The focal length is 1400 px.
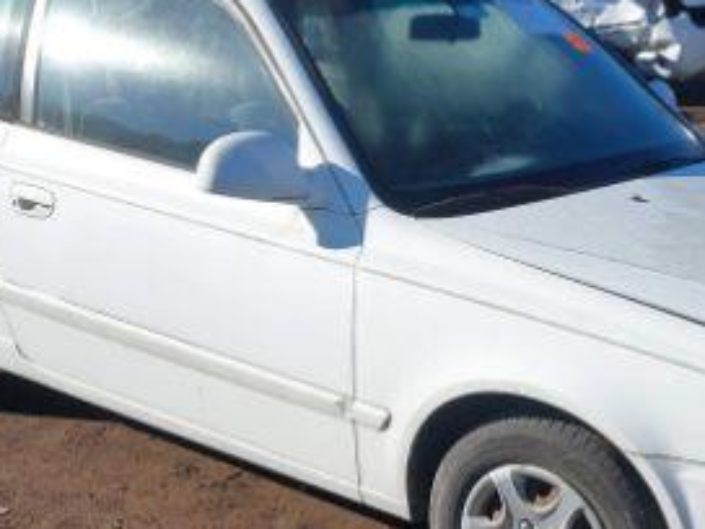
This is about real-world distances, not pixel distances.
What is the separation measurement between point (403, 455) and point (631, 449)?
707 millimetres

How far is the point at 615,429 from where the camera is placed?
3.07 meters

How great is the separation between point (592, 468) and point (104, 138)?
6.13 ft

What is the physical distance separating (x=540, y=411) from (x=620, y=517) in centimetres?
33

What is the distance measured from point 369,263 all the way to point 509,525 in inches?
29.1

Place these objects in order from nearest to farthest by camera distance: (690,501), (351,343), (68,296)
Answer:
(690,501)
(351,343)
(68,296)

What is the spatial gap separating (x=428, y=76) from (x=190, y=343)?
101cm

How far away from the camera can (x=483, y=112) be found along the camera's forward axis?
405 cm

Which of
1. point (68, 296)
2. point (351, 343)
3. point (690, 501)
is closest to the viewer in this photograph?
point (690, 501)

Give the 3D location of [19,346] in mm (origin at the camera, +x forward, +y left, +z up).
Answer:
(4644, 1073, -270)

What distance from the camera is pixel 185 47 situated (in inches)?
162

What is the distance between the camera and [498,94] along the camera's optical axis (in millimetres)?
4139

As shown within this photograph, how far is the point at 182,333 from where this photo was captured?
402 centimetres

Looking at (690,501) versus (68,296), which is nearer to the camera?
(690,501)

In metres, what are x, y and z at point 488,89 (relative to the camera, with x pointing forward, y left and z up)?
(4.13, -0.40, 0.51)

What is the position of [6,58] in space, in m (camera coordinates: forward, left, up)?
(4.61, 1.08, 0.64)

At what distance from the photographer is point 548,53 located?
4.41 meters

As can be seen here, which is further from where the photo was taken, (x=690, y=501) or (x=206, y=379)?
(x=206, y=379)

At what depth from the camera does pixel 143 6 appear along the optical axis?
4.30 m

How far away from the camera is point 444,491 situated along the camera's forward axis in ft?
11.4

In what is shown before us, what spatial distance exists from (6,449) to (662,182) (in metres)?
2.39

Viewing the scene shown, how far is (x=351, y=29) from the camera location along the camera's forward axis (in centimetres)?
405
